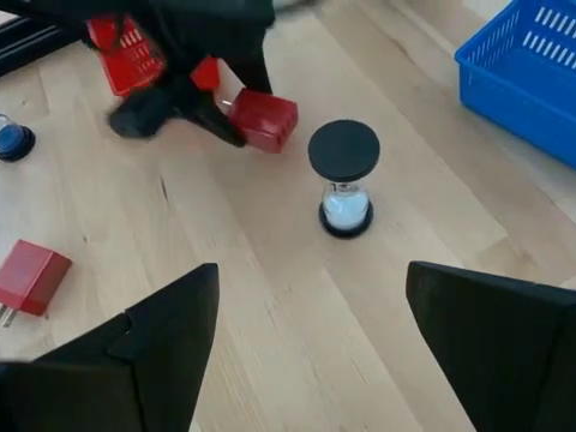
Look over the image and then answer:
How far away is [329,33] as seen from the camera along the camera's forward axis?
44.0 centimetres

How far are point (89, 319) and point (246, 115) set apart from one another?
8.77 inches

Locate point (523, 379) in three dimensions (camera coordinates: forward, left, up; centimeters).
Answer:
(6.5, -3.9, -2.7)

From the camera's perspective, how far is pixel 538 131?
321 millimetres

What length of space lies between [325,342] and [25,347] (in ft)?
0.846

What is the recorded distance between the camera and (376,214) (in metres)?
0.337

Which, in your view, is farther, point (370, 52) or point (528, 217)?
point (370, 52)

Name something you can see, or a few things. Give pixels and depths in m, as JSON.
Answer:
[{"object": "hourglass", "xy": [346, 178], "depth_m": 0.246}]

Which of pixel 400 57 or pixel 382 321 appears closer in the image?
pixel 382 321

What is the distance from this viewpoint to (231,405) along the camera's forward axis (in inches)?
11.33

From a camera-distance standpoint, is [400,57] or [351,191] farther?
[400,57]

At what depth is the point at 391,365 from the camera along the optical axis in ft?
0.932

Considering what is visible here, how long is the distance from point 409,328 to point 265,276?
0.120 m

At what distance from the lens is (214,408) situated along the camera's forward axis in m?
0.288

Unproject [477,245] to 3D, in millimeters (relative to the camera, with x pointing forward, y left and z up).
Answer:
(312, -151, -23)

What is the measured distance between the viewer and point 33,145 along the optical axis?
43.4 centimetres

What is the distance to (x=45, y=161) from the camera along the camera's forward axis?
1.379 feet

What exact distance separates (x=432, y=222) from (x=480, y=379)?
264mm
